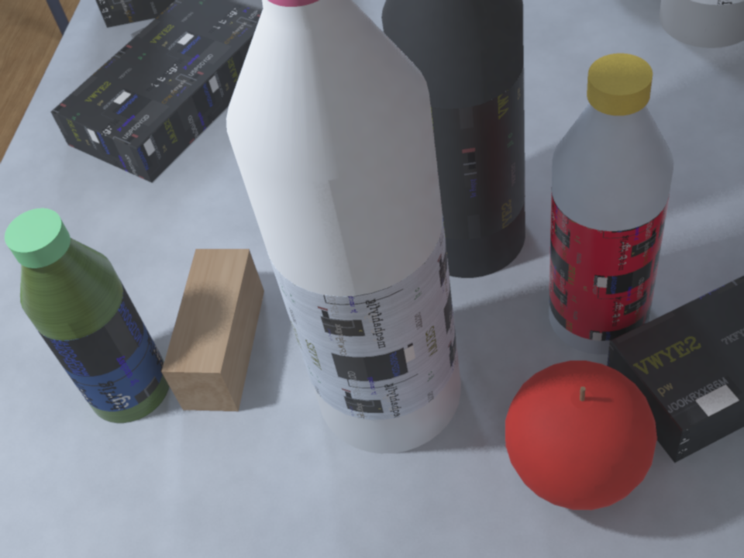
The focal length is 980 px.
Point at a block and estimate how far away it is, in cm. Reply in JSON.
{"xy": [215, 330], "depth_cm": 58.9}
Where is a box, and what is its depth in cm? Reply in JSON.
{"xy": [160, 87], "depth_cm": 74.9}
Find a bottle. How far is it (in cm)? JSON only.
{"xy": [86, 318], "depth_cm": 52.9}
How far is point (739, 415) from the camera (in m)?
0.538
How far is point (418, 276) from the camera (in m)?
0.460
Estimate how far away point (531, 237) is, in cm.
65.9
